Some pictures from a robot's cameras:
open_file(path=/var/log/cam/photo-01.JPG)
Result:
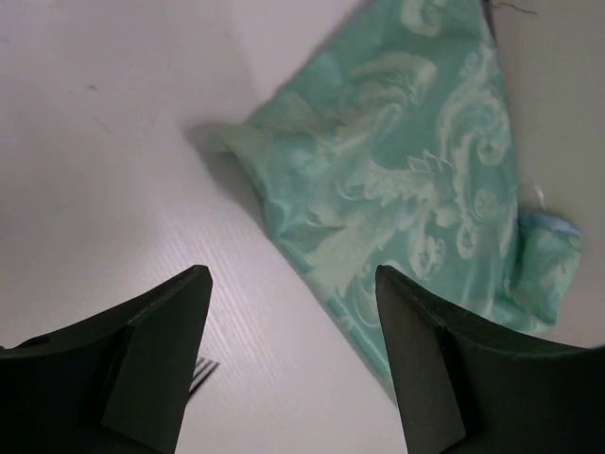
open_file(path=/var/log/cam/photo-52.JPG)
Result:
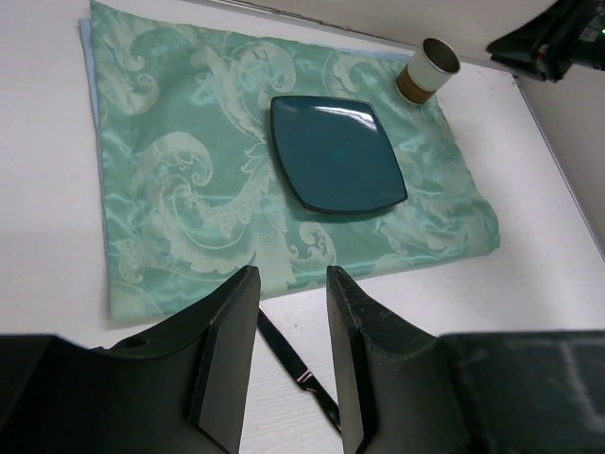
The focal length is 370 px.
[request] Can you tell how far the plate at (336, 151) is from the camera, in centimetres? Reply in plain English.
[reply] The picture puts the plate at (336, 151) at a depth of 50 cm.
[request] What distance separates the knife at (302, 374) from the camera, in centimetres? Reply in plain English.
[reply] The z-distance from the camera to the knife at (302, 374) is 38 cm.
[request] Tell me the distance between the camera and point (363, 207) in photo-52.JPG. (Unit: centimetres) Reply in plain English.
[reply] The range from the camera to point (363, 207) in photo-52.JPG is 48 cm.
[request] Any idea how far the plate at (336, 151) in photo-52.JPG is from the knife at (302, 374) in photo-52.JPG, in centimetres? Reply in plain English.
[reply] Taking depth into account, the plate at (336, 151) in photo-52.JPG and the knife at (302, 374) in photo-52.JPG are 29 cm apart.
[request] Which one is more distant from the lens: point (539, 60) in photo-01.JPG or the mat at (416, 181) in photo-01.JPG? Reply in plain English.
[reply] Between the mat at (416, 181) in photo-01.JPG and point (539, 60) in photo-01.JPG, the one that lies farther from the camera is point (539, 60) in photo-01.JPG.
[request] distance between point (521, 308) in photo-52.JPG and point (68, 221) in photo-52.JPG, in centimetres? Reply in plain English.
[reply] The direct distance between point (521, 308) in photo-52.JPG and point (68, 221) in photo-52.JPG works out to 60 cm.
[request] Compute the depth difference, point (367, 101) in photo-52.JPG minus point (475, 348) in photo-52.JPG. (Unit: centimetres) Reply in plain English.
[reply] Compared with point (475, 348) in photo-52.JPG, point (367, 101) in photo-52.JPG is farther from the lens by 55 cm.
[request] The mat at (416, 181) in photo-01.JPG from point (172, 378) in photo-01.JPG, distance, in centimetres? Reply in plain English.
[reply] The vector from the mat at (416, 181) in photo-01.JPG to point (172, 378) in photo-01.JPG has a length of 32 cm.
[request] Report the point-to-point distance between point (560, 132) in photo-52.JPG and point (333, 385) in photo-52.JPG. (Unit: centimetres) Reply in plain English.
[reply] Measured point to point, point (560, 132) in photo-52.JPG and point (333, 385) in photo-52.JPG are 76 cm apart.
